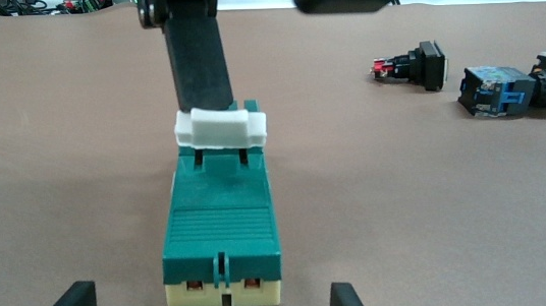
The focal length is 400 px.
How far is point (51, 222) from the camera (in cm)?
20.3
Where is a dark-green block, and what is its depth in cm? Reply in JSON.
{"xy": [219, 223], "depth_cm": 15.6}
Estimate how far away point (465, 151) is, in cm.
26.1
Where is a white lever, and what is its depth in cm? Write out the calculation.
Pixel: (219, 126)
Edge pixels: (174, 129), (266, 129)
Span in the image = 266 - 174 = 92 px
Actual span: about 4.4 cm
Depth = focal length * actual span / span in the image = 400 * 4.4 / 92 = 19.1 cm
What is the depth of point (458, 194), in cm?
21.9
